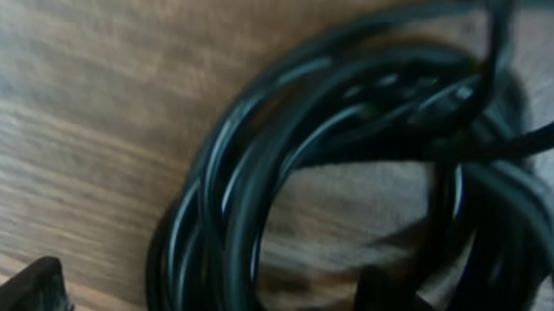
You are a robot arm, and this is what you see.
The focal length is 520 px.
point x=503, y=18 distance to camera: 11.9cm.
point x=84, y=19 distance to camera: 10.4cm.
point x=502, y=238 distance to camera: 13.1cm.
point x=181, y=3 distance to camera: 10.6cm.
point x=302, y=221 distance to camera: 12.8cm.
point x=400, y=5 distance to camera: 11.4cm.
